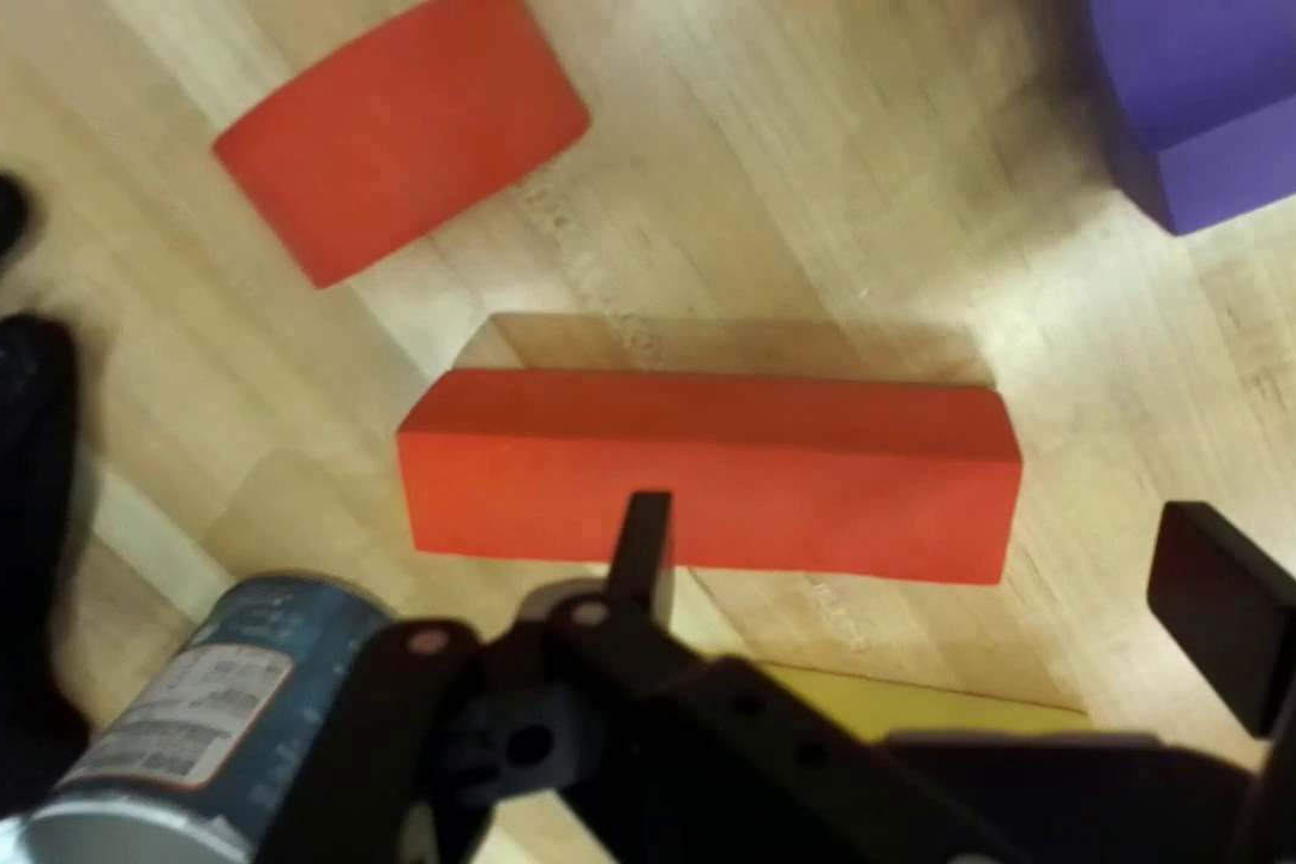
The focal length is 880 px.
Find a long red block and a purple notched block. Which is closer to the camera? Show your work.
Long red block: pixel (832, 475), depth ≈ 20.2 cm
Purple notched block: pixel (1237, 109), depth ≈ 16.2 cm
Compare the depths: 16.2 < 20.2
Closer: purple notched block
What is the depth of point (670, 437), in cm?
20.6
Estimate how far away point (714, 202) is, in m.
0.215
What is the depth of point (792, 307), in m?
0.226
